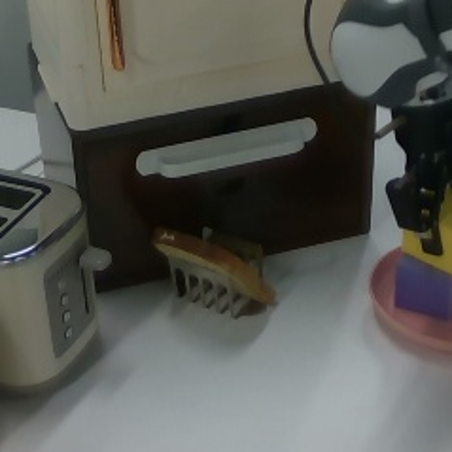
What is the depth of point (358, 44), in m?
0.95
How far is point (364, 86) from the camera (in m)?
0.97
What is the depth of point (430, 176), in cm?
114.3
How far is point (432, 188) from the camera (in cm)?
115.5
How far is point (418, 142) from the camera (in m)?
1.12
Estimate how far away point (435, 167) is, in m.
1.15
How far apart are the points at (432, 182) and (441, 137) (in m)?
0.06
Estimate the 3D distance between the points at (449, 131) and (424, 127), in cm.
2.4
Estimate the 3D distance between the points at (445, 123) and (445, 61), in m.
0.23
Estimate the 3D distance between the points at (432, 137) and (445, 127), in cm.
1.5
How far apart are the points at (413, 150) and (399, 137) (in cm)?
2.0
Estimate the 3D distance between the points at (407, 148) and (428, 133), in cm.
3.2
